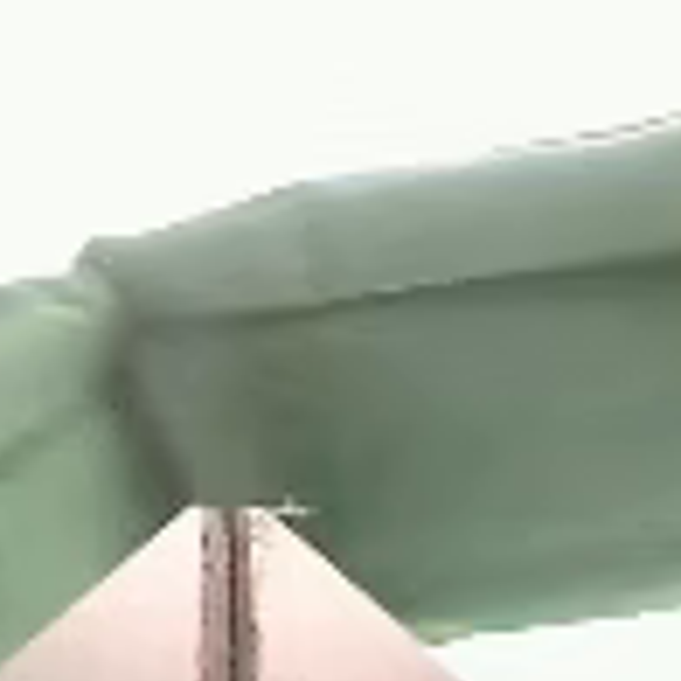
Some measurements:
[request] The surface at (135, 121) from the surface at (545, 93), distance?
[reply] It comes to 26.4 cm.
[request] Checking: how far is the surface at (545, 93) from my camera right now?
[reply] Estimated at 74.8 cm.
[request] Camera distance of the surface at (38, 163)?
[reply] The surface at (38, 163) sits about 50.2 cm away.
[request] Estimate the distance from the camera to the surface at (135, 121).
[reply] Maybe 54.0 cm.
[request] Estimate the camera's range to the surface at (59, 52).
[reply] Close to 51.7 cm.
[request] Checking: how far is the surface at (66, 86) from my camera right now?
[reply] The surface at (66, 86) sits about 51.6 cm away.
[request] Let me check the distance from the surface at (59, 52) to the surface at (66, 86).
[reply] Estimated: 1.1 cm.
